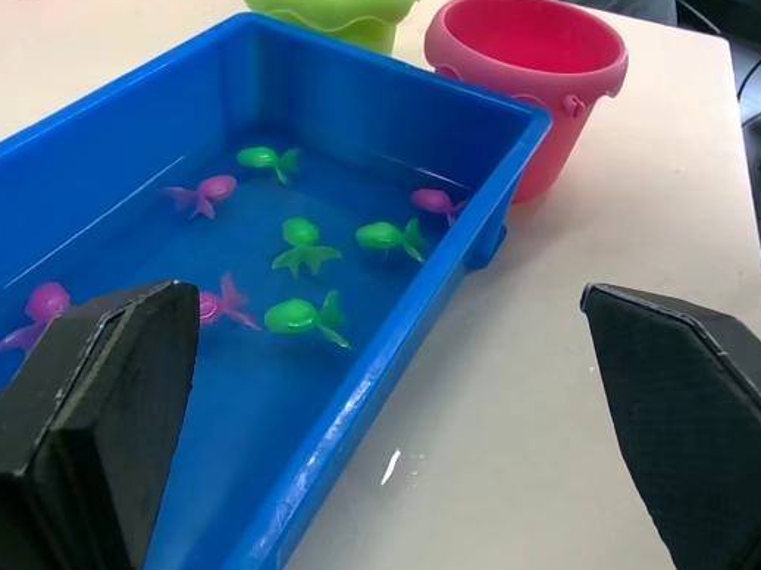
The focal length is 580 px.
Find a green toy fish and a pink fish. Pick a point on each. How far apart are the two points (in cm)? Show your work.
Green toy fish: at (379, 235), depth ≈ 32.1 cm
Pink fish: at (216, 188), depth ≈ 34.3 cm
Gap in the image plane ≈ 10.1 cm
Depth gap = 34.3 - 32.1 = 2.2 cm
Straight-line distance = √(gap in the image plane² + depth gap²) = √(10.1² + 2.2²) = 10.3 cm
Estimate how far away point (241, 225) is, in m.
0.336
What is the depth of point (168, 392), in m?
0.080
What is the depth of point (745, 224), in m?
0.417
